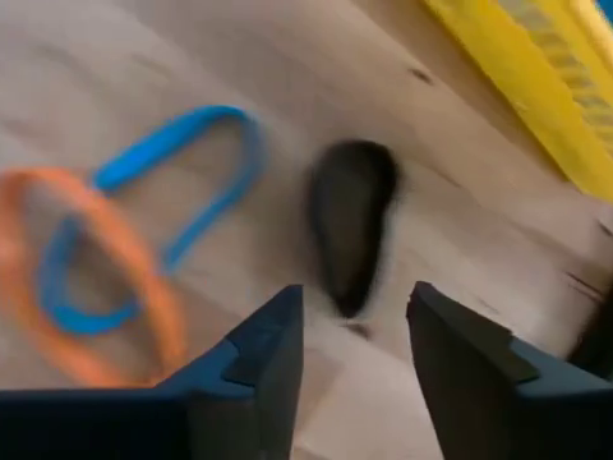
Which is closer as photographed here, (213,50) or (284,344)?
(284,344)

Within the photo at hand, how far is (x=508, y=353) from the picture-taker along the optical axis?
6.7 cm

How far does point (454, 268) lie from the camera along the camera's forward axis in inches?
5.98

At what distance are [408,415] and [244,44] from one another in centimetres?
14.3

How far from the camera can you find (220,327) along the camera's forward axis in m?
0.135

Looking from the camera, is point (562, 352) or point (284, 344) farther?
point (562, 352)

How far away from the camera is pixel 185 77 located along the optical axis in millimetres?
122

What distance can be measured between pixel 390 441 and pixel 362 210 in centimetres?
9.0

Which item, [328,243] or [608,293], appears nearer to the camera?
[328,243]

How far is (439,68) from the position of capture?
0.455ft

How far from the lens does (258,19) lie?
0.124 m

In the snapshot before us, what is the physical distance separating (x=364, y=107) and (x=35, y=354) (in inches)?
4.95

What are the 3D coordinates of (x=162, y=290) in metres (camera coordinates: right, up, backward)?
(-0.043, -0.018, -0.126)

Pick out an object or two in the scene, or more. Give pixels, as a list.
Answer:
- blue band (150, 211)
- orange band (98, 281)
- black rubber band (351, 239)

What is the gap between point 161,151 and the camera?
0.121 m

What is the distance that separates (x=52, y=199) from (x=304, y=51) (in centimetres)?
8.5

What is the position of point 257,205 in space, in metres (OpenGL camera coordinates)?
(-0.015, 0.008, -0.132)

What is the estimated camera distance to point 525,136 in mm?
150
